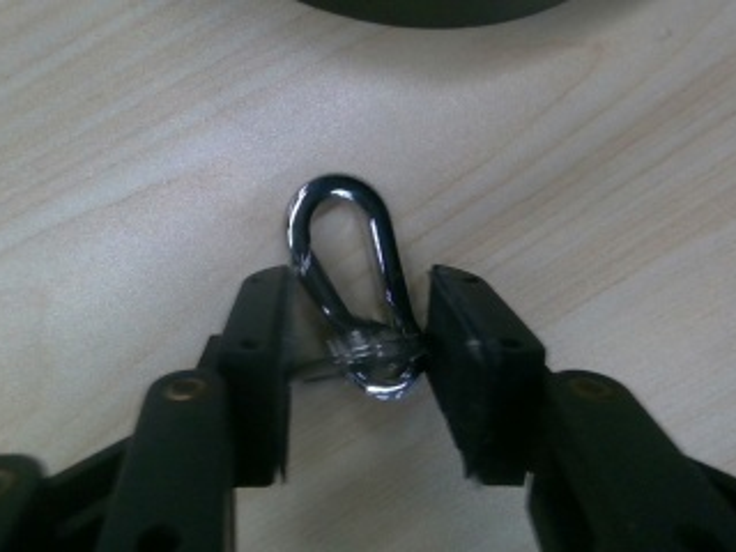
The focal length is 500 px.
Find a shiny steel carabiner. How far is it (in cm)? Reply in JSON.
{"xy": [378, 350], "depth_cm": 9.6}
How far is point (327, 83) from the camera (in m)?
0.108
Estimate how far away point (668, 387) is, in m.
0.117
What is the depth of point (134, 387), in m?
0.111
